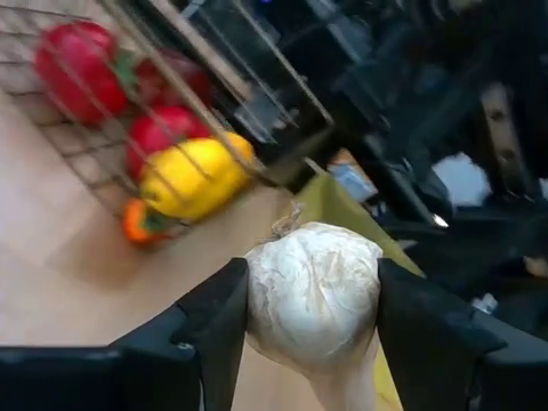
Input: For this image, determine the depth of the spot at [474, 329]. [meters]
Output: 0.064 meters
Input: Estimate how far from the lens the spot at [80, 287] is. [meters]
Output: 0.211 meters
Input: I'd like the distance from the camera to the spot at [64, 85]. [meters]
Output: 0.246 meters
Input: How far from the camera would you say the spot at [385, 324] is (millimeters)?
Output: 77 millimeters
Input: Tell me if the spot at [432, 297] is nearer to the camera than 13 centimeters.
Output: yes
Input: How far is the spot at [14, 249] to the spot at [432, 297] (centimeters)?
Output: 21.0 centimeters
